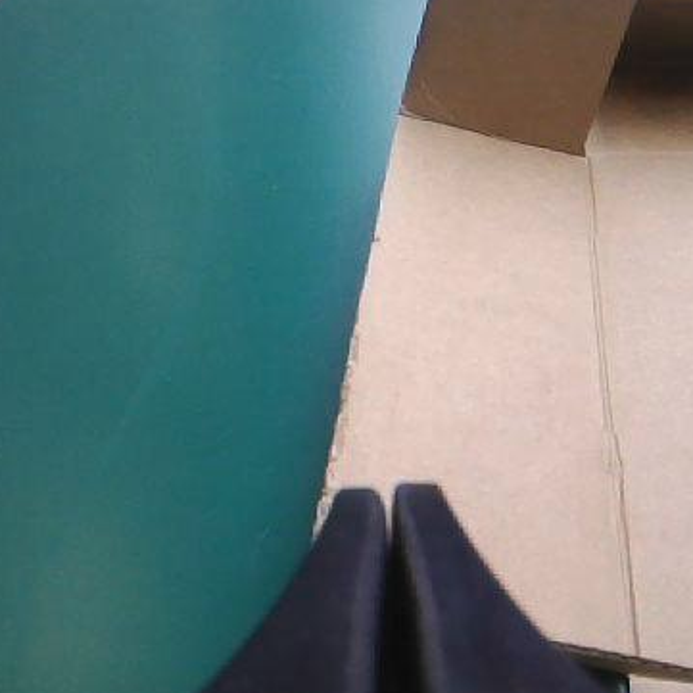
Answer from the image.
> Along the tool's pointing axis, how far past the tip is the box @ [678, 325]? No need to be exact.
Roughly 10 in ahead of the tips.
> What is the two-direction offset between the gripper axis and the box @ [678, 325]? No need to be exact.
It's 5 in to the right and 3 in down.
